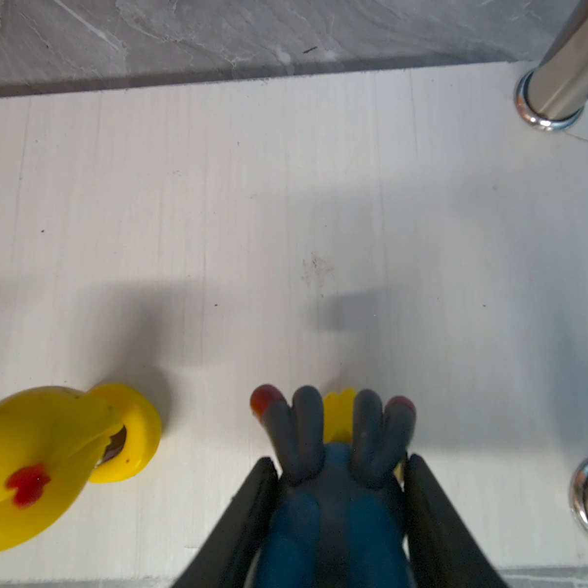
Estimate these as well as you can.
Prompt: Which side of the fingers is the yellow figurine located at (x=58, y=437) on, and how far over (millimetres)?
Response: Approximately 83 millimeters left.

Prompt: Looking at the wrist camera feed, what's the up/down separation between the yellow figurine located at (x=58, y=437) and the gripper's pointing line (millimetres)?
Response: Just 4 millimeters up.

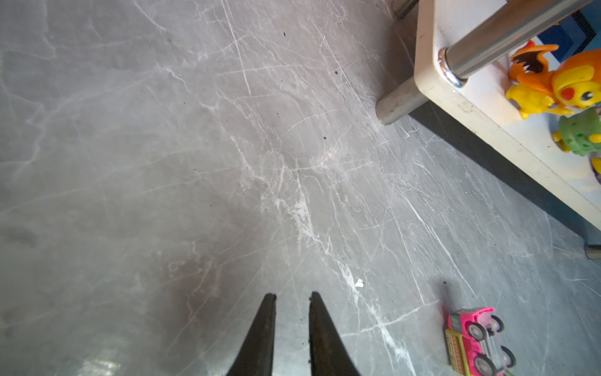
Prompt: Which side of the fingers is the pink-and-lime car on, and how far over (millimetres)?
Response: Approximately 143 millimeters right.

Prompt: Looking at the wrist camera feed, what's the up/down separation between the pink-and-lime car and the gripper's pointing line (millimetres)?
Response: Just 94 millimeters down.

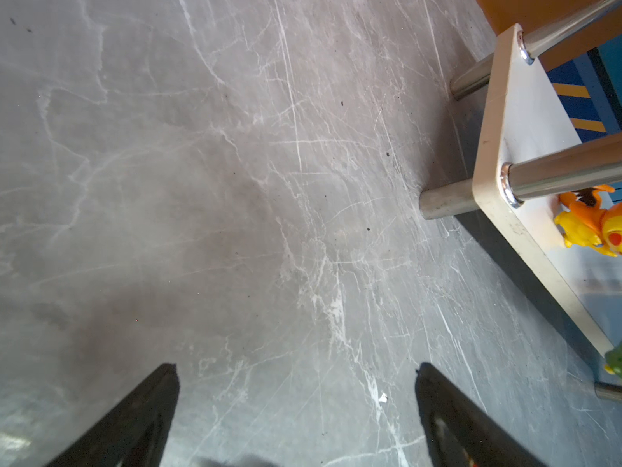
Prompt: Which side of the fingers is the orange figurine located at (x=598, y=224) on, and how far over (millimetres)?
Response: Approximately 228 millimeters right.

